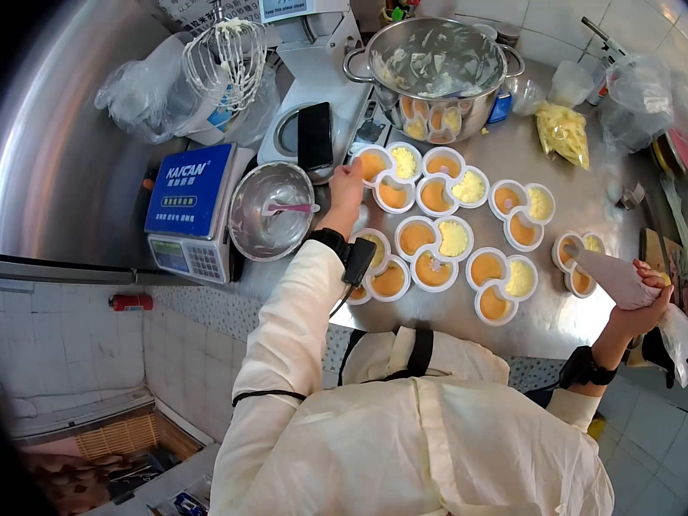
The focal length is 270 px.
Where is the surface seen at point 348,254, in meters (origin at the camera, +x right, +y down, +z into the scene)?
(0.006, -0.005, 0.383)

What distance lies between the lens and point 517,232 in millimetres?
434

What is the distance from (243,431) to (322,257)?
9.11 inches

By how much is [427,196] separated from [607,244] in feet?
1.477

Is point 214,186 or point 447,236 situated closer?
point 447,236

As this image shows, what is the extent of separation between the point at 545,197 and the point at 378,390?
47.0 cm

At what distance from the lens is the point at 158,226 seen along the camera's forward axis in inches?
22.72

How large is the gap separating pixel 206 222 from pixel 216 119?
31.5 centimetres

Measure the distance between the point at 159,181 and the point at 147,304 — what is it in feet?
5.608

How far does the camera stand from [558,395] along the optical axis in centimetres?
28.8

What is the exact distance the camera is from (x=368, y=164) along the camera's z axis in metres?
0.485

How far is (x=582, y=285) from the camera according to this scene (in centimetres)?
37.0

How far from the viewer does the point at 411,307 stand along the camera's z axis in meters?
0.496

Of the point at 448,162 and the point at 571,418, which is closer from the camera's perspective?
the point at 571,418

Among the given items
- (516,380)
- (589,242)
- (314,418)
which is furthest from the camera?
(516,380)

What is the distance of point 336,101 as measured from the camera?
525 millimetres

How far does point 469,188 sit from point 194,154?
25.45 inches

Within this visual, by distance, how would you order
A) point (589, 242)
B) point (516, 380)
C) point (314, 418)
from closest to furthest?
point (314, 418) < point (589, 242) < point (516, 380)

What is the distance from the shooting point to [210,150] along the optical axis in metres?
0.542

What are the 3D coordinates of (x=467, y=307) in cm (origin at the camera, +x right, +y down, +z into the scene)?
(23.8, 9.6, 46.8)

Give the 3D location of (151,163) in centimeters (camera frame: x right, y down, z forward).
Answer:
(-63.0, -29.8, 64.1)

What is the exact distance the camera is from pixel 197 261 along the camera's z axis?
573 millimetres

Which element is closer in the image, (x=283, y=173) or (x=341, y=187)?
(x=341, y=187)
